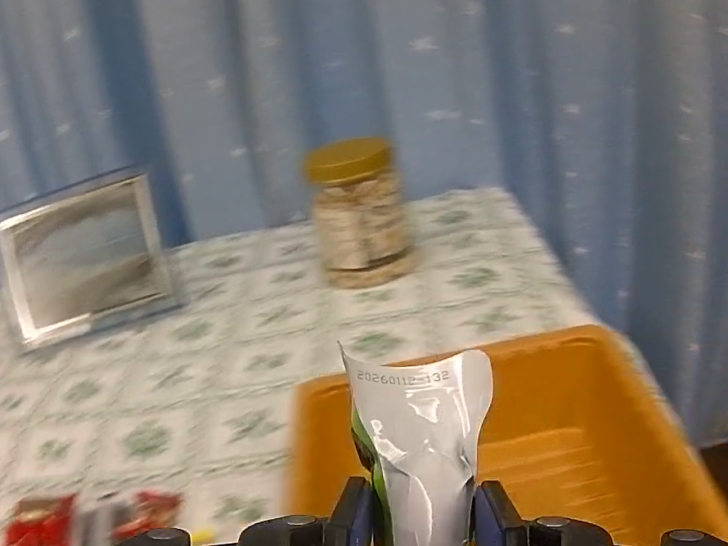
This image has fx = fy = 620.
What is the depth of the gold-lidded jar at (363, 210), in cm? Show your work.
Actual size ≈ 9.5 cm
Opposite edges: (313, 221), (403, 203)
Apparent size = √((403 − 313)² + (221 − 203)²) = 92 px
Depth = focal length × actual size / apparent size = 620 × 9.5 / 92 = 64.0 cm
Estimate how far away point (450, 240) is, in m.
0.713
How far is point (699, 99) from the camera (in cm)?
77.9
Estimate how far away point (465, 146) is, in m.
0.836
